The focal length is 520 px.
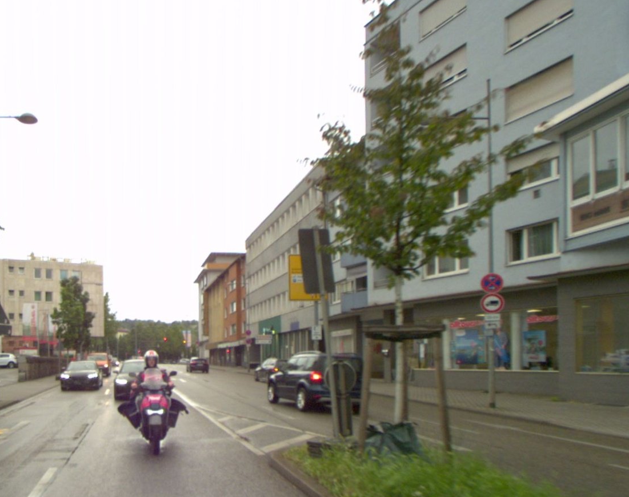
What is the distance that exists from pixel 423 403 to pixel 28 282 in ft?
209

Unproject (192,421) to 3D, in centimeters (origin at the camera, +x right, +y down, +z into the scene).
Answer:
(-299, 423, 1232)

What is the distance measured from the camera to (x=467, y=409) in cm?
1798

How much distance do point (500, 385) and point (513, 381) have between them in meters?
0.55

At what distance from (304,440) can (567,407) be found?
38.5 ft

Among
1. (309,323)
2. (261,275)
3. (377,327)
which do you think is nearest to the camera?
(377,327)

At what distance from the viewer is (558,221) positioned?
74.8ft

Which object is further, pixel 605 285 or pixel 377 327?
pixel 377 327

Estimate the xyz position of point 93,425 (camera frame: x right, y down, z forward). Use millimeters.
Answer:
(-5233, 4122, 11211)

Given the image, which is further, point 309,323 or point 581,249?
point 309,323

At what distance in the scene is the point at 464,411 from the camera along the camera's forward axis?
17.5 meters

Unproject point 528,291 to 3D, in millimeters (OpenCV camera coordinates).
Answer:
(7326, 1850, 22846)

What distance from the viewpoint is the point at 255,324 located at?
5563 cm

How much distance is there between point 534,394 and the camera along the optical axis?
22.1m

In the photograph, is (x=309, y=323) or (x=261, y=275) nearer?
(x=309, y=323)

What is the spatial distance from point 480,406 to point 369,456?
14.3 m

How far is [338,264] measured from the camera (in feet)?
20.0

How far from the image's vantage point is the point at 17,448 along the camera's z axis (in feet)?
26.7

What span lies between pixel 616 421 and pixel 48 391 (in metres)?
20.5

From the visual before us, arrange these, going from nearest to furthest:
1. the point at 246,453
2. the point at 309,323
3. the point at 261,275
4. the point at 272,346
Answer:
the point at 246,453 → the point at 309,323 → the point at 272,346 → the point at 261,275

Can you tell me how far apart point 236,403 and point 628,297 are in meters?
11.7

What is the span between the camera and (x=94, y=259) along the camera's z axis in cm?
7351

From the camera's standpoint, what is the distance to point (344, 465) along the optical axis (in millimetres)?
6030
